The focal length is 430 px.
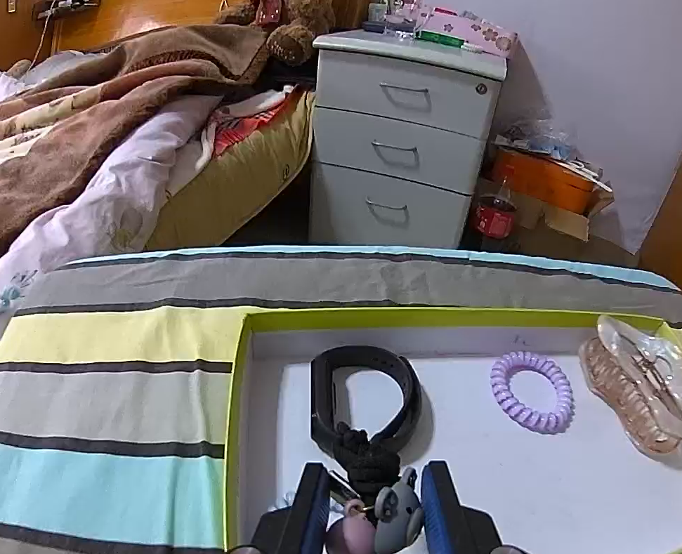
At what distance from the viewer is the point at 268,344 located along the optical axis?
0.730 ft

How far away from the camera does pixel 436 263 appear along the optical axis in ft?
1.026

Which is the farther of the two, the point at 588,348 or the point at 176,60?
the point at 176,60

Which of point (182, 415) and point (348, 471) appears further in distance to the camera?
point (182, 415)

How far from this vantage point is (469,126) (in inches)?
33.40

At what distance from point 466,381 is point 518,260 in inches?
5.77

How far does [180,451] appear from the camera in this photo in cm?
18.2

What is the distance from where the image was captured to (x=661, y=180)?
1.102 m

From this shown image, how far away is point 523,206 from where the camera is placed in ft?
3.556

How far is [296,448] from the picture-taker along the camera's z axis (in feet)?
0.615

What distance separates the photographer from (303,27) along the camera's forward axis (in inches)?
35.25

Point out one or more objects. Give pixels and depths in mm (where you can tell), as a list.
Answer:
- striped cloth (99,485): 163 mm
- black wristband (362,390): 216 mm
- purple coil hair tie (532,392)
- keychain (380,506): 99 mm

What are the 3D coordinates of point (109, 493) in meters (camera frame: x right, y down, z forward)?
(-0.110, 0.093, 0.161)

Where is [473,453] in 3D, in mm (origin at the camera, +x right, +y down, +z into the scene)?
(64, 84, 189)

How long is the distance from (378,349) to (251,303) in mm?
91

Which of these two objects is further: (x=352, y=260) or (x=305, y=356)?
(x=352, y=260)

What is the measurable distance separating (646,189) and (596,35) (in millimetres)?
528

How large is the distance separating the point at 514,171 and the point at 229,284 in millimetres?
994
